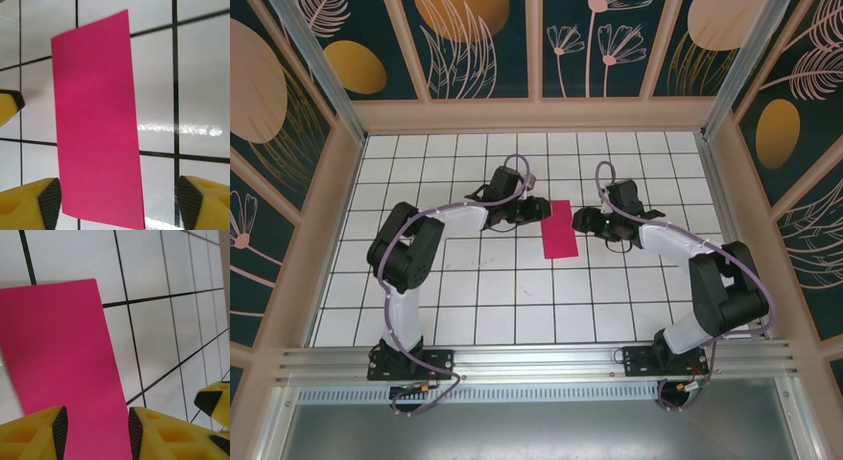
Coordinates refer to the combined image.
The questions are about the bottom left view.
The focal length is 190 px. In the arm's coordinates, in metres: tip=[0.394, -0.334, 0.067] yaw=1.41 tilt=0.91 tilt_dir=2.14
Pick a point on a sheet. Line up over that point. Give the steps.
Sheet: pixel (58, 369)
Going straight down, the gripper lands at: (45, 400)
Offset right in the picture ≈ 0.010 m
Offset up in the picture ≈ 0.021 m
Picture right, in the arm's axes = (cos(yaw), sin(yaw)) = (cos(1.41), sin(1.41)) = (0.160, 0.987)
Picture up, in the arm's axes = (-sin(yaw), cos(yaw)) = (-0.987, 0.160)
Move = offset right × picture right + offset up × picture up = 0.010 × (0.160, 0.987) + 0.021 × (-0.987, 0.160) = (-0.019, 0.013) m
Target = tip + move = (0.394, -0.334) + (-0.019, 0.013) = (0.375, -0.321) m
Length of the move = √((-0.019)² + 0.013²) = 0.023 m
Already lined up (within 0.02 m)? 0.023 ≥ 0.02, so no
